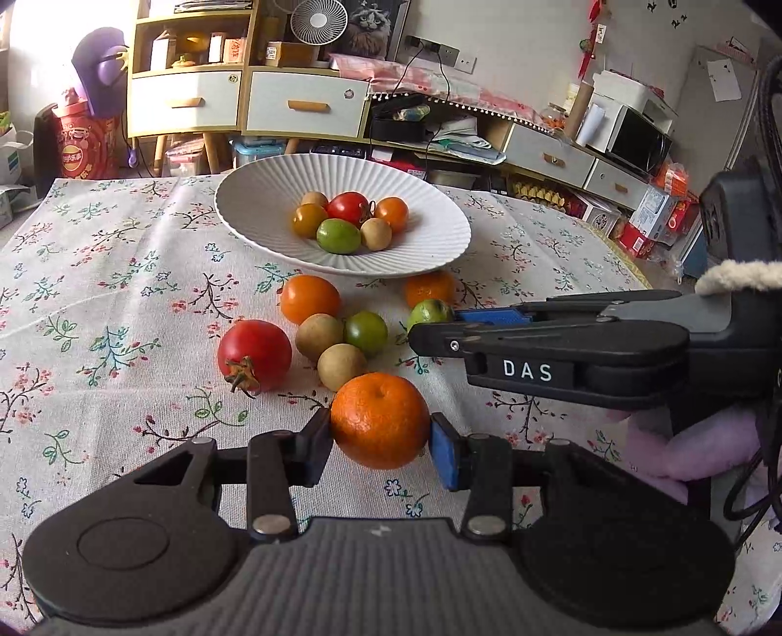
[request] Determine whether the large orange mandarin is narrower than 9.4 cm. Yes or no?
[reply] Yes.
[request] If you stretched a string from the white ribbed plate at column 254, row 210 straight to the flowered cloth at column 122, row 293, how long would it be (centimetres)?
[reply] 12.3 cm.
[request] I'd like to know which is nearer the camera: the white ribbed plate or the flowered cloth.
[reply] The flowered cloth.
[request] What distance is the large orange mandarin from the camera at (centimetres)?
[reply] 13.0 cm.
